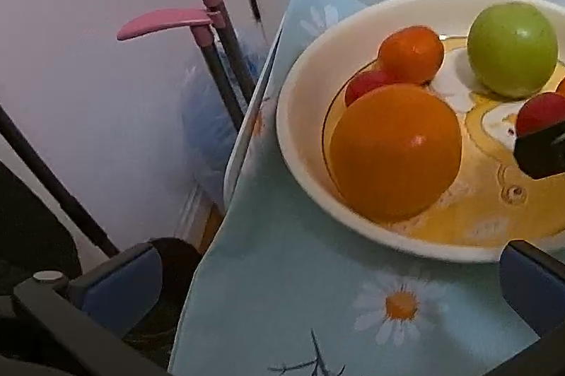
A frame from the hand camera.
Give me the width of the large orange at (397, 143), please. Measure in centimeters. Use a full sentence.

A grasp on the large orange at (397, 143) requires a jaw opening of about 6 centimeters.

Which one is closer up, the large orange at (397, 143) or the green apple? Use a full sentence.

In the comparison between the large orange at (397, 143) and the green apple, the closer to the camera is the large orange.

